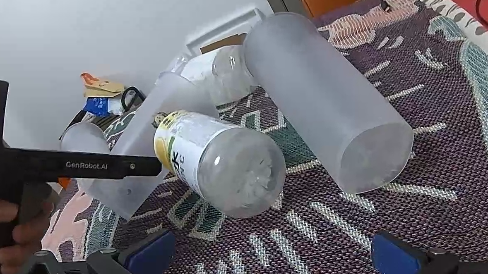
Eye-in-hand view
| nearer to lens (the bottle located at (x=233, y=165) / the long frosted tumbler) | The long frosted tumbler. |
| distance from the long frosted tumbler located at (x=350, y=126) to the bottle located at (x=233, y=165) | 77 mm. |
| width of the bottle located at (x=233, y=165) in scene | 55 mm. |
